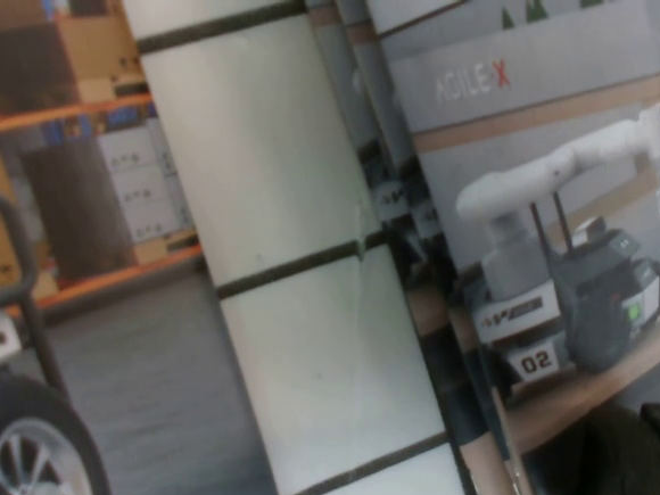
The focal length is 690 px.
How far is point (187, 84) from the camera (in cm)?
11.0
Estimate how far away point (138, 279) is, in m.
0.103
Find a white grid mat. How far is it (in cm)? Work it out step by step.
Pixel: (296, 229)
Edge pixels: (220, 298), (387, 246)
Span in the image = sqrt((387 - 220)^2 + (298 - 246)^2) = 175 px
Physical span ≈ 3.1 cm
Distance from the camera = focal length * physical span / span in the image = 690 * 3.1 / 175 = 12.2 cm
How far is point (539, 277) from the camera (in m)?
0.113
